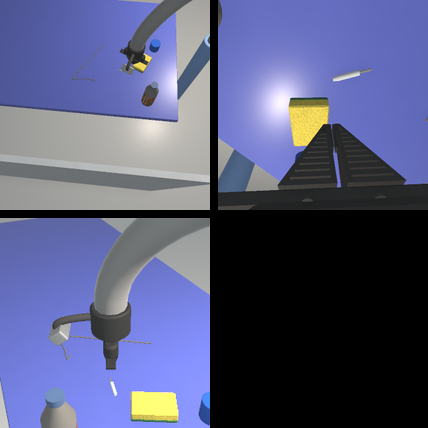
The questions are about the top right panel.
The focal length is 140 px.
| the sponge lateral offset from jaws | Left 2.7 cm |
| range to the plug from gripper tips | 10.7 cm |
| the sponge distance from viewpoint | 21.8 cm |
